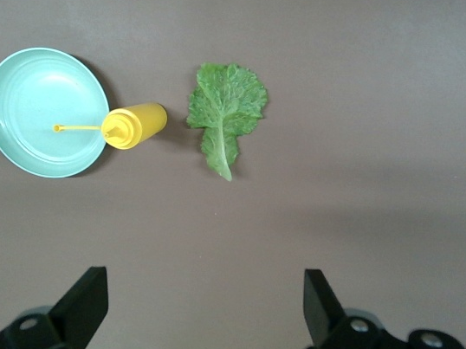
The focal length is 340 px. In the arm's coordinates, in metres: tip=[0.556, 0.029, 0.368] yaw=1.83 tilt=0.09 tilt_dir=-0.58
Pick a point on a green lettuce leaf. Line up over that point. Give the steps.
Green lettuce leaf: at (229, 96)
Where the gripper would land: (237, 151)
Gap right in the picture ≈ -0.011 m
Gap up in the picture ≈ 0.085 m
Picture right, in the arm's axes = (cos(yaw), sin(yaw)) = (cos(1.83), sin(1.83)) = (-0.256, 0.967)
Picture up, in the arm's axes = (-sin(yaw), cos(yaw)) = (-0.967, -0.256)
Move = gap right · picture right + gap up · picture up = -0.011 · (-0.256, 0.967) + 0.085 · (-0.967, -0.256) = (-0.079, -0.032) m
Goal = tip + move = (0.556, 0.029) + (-0.079, -0.032) = (0.477, -0.003) m
Distance to move = √((-0.079)² + (-0.032)²) = 0.085 m
Lined up before the move (within 0.02 m)? 0.085 ≥ 0.02, so no
